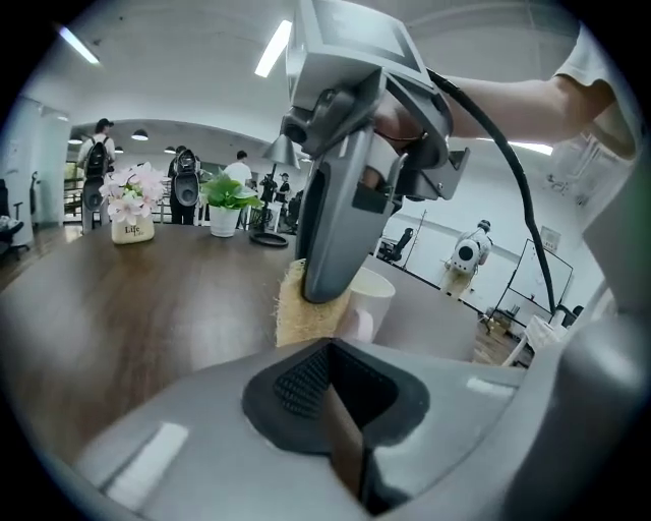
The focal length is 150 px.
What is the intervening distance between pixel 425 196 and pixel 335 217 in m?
0.090

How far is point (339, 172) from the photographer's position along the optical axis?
8.8cm

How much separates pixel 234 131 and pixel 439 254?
5.219 m

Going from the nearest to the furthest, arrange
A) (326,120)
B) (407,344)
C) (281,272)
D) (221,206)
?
(326,120) → (407,344) → (281,272) → (221,206)

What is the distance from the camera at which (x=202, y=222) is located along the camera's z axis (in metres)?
2.723

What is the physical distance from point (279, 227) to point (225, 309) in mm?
3963

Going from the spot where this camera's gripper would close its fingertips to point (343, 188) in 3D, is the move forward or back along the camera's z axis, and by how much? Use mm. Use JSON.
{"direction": "back", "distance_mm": 25}

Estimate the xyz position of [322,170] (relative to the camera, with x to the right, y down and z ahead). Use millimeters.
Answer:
(-3, -69, 105)

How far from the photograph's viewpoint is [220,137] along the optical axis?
2822 mm

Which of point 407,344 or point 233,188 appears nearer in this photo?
point 407,344

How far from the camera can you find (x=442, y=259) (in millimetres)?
2982

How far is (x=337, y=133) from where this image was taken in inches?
3.50

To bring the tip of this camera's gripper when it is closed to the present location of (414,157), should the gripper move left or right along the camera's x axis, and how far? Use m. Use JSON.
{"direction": "right", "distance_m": 0.062}

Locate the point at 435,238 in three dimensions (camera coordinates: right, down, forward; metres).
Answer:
(2.511, -0.557, 3.108)

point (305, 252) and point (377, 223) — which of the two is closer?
point (377, 223)

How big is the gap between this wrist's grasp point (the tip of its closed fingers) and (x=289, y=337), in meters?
0.041

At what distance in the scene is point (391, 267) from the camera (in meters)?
0.693

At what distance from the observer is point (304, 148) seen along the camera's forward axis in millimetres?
119

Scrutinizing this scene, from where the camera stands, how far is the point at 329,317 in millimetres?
122

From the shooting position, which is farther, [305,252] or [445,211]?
[445,211]

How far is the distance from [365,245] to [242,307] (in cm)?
18.8

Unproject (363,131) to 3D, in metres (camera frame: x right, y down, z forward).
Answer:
(0.021, -0.075, 0.071)

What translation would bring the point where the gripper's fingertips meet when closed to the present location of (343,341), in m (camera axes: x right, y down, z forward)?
(0.002, -0.005, -0.022)

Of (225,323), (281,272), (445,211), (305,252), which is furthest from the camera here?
(445,211)

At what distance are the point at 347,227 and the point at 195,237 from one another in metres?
0.500

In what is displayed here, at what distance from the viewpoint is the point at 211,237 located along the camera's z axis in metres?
0.411

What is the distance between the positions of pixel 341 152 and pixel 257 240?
45.9cm
